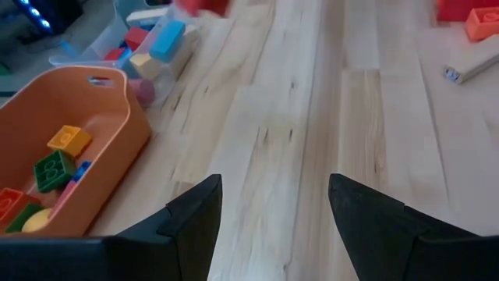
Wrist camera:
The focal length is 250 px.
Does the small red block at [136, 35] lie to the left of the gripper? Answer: Yes
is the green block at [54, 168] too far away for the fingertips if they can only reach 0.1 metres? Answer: Yes
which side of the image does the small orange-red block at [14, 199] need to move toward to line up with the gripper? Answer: right
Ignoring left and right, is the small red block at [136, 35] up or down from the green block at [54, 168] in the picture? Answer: up
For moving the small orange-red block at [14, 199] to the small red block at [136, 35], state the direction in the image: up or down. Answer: up
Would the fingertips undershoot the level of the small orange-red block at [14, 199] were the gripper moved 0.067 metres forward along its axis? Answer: Yes
